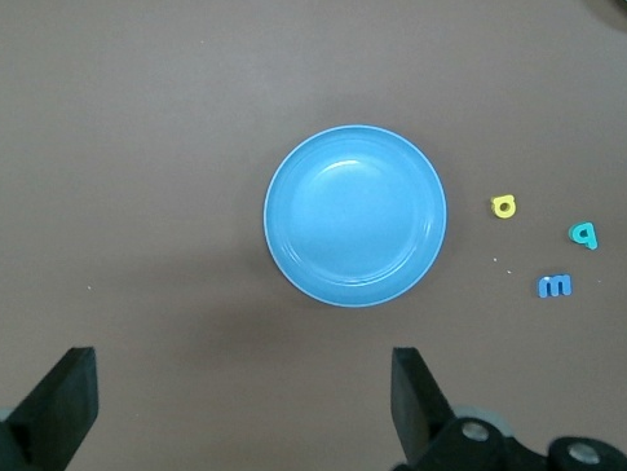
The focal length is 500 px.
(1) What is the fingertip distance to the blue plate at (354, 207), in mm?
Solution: about 406 mm
